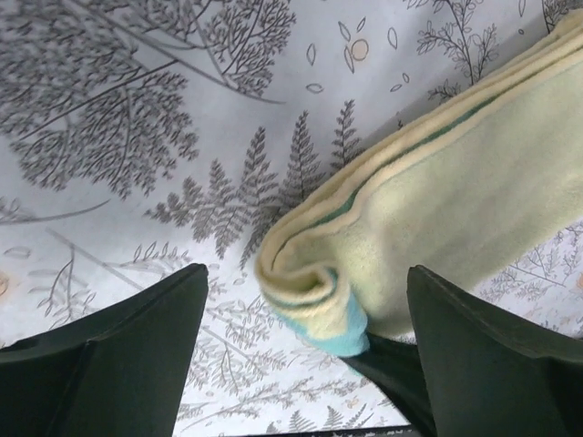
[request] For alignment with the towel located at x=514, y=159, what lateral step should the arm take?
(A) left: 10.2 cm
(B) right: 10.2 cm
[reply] (B)
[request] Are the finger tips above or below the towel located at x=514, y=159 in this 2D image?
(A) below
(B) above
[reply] (A)
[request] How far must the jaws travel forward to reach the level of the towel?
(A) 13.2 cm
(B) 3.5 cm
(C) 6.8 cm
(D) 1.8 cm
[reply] (C)
